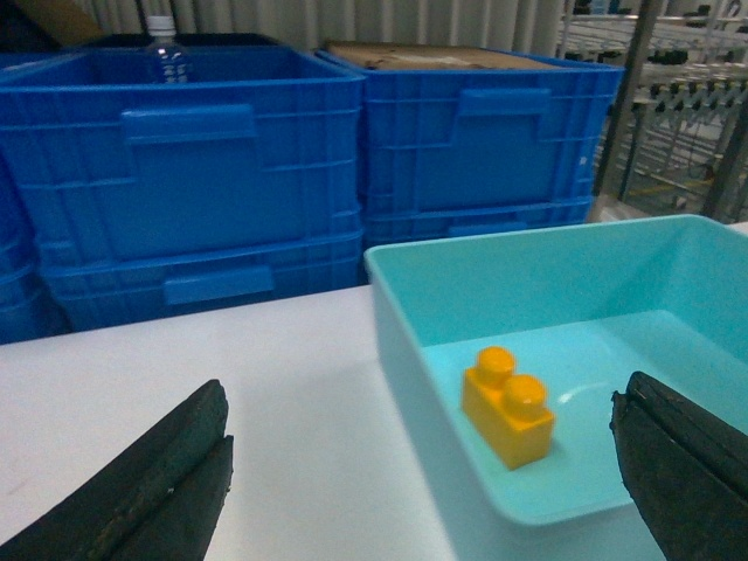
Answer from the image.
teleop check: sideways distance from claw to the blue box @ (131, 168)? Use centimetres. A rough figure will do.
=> Estimate: 22 centimetres left.
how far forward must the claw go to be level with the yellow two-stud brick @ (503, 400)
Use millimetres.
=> 145 millimetres or so.
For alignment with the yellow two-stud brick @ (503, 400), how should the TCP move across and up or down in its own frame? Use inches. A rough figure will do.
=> It's 3 inches right and 6 inches down in the gripper's frame.
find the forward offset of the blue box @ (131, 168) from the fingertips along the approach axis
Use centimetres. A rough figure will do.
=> 33 centimetres from the fingertips.
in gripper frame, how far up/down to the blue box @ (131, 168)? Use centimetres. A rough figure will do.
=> The TCP, moving up or down in the gripper frame to center on the blue box @ (131, 168), needs to go 5 centimetres down.
